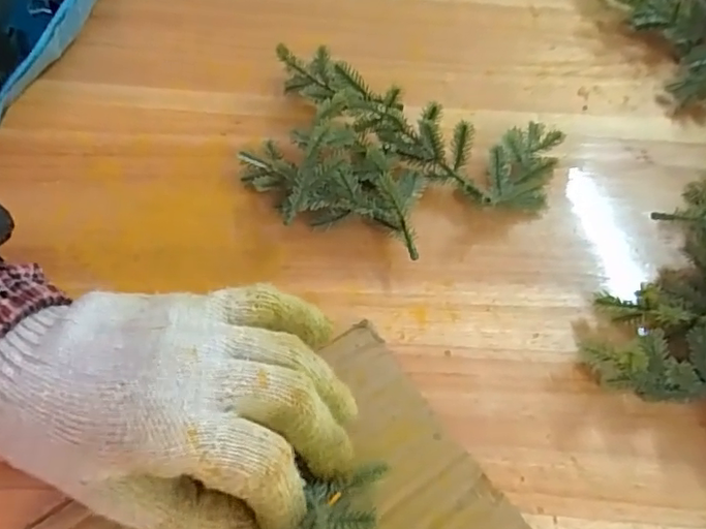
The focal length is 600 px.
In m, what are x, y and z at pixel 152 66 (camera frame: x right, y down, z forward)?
(-0.135, -0.133, 0.399)

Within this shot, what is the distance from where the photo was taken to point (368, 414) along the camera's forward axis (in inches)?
10.90

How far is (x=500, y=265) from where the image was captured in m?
0.34

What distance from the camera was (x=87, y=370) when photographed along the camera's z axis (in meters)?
0.21

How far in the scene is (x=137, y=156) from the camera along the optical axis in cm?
35.5

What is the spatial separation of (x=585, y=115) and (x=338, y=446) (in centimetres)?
29.3

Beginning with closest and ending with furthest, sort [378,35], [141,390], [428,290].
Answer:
[141,390] < [428,290] < [378,35]

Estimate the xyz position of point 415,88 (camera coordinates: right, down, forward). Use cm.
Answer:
(4.3, -12.3, 42.5)

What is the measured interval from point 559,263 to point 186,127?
0.779 feet

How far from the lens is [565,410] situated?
297mm

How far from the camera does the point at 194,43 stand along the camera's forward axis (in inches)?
16.40

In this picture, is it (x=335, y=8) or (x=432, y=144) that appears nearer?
(x=432, y=144)

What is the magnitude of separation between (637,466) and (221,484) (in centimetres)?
19.4

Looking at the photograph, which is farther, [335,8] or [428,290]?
[335,8]

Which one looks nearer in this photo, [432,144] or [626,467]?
[626,467]

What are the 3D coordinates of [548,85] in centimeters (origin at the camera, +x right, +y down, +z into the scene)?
(13.6, -12.5, 42.9)

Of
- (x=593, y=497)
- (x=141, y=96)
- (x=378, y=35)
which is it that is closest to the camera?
(x=593, y=497)

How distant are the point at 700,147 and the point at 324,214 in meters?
0.26

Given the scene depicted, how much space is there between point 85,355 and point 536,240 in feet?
0.82

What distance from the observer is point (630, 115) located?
423 mm

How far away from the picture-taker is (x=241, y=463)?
207 mm

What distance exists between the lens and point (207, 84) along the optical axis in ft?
1.29

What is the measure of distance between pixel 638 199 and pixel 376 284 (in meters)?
0.18
